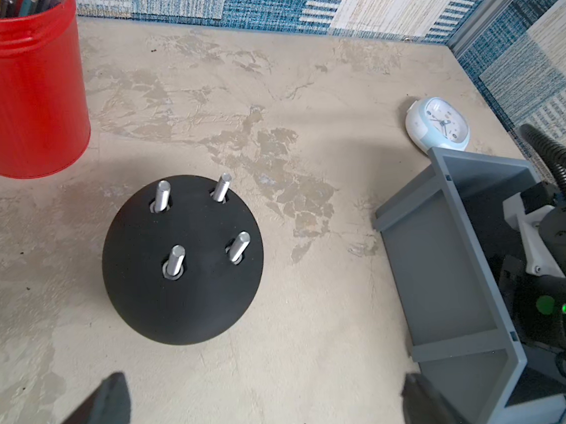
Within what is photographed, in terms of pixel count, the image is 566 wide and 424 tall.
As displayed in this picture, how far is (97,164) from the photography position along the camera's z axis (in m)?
0.323

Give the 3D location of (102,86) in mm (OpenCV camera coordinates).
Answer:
(-202, -133, 365)

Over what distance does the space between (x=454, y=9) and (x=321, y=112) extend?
0.442 meters

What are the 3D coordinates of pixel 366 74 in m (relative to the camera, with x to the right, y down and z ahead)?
(0.140, -0.220, 0.572)

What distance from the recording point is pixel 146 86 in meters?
0.389

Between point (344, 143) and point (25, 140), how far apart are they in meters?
0.362

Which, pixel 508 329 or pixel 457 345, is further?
pixel 457 345

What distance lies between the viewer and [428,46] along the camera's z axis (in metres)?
0.701

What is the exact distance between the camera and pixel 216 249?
20.8cm

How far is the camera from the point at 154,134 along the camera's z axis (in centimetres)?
36.2

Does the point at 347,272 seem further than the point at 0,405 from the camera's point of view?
Yes

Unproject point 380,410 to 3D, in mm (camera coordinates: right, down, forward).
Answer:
(90, 174, 325)

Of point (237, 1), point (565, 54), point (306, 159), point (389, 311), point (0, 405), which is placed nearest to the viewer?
point (0, 405)

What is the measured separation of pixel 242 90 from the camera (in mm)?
444

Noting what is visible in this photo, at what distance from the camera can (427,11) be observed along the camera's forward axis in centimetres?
66.6

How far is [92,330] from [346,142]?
36.7 cm

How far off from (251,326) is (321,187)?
0.185m

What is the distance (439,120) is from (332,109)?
0.176 m

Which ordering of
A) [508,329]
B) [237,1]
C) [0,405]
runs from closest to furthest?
[0,405]
[508,329]
[237,1]

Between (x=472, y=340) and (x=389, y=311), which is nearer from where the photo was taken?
(x=472, y=340)

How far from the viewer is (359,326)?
357 millimetres

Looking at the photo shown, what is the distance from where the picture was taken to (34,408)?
0.753 ft

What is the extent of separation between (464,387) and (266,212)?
0.791 ft
